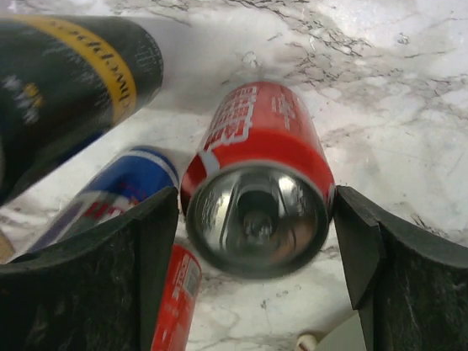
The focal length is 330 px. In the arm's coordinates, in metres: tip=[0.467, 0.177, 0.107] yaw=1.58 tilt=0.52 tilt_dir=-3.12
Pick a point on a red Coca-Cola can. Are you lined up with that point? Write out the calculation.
Red Coca-Cola can: at (257, 191)
Going straight down, the gripper lands at: (255, 191)
Offset right in the picture ≈ 0.001 m
Offset up in the picture ≈ 0.014 m
Picture right, in the arm's axes = (cos(yaw), sin(yaw)) = (cos(1.58), sin(1.58)) = (-0.009, 1.000)
Picture up, in the arm's axes = (-sin(yaw), cos(yaw)) = (-1.000, -0.009)
Move = offset right * picture right + offset up * picture up = 0.001 * (-0.009, 1.000) + 0.014 * (-1.000, -0.009) = (-0.014, 0.001) m
New position = tip + move = (0.467, 0.177) + (-0.014, 0.001) = (0.453, 0.178) m
Distance to move = sqrt((-0.014)^2 + 0.001^2) = 0.014 m
Lined up (within 0.02 m)? 0.014 < 0.02, so yes
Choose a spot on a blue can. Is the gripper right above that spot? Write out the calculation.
Blue can: at (140, 172)
Going straight down, the gripper lands at: (255, 191)
Offset right in the picture ≈ -0.072 m
Offset up in the picture ≈ -0.014 m (as if seen from straight overhead; perspective puts the point's pixel above the landing spot)
Picture right, in the arm's axes = (cos(yaw), sin(yaw)) = (cos(1.58), sin(1.58)) = (-0.009, 1.000)
Picture up, in the arm's axes = (-sin(yaw), cos(yaw)) = (-1.000, -0.009)
Move = offset right * picture right + offset up * picture up = -0.072 * (-0.009, 1.000) + (-0.014) * (-1.000, -0.009) = (0.015, -0.072) m
New position = tip + move = (0.467, 0.177) + (0.015, -0.072) = (0.482, 0.105) m
Distance to move = sqrt(0.015^2 + (-0.072)^2) = 0.074 m
Lined up (within 0.02 m)? 0.074 >= 0.02, so no
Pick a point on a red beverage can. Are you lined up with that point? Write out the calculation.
Red beverage can: at (180, 291)
Going straight down, the gripper lands at: (255, 191)
Offset right in the picture ≈ -0.055 m
Offset up in the picture ≈ -0.102 m
Picture right, in the arm's axes = (cos(yaw), sin(yaw)) = (cos(1.58), sin(1.58)) = (-0.009, 1.000)
Picture up, in the arm's axes = (-sin(yaw), cos(yaw)) = (-1.000, -0.009)
Move = offset right * picture right + offset up * picture up = -0.055 * (-0.009, 1.000) + (-0.102) * (-1.000, -0.009) = (0.102, -0.054) m
New position = tip + move = (0.467, 0.177) + (0.102, -0.054) = (0.569, 0.123) m
Distance to move = sqrt(0.102^2 + (-0.054)^2) = 0.115 m
Lined up (within 0.02 m)? 0.115 >= 0.02, so no
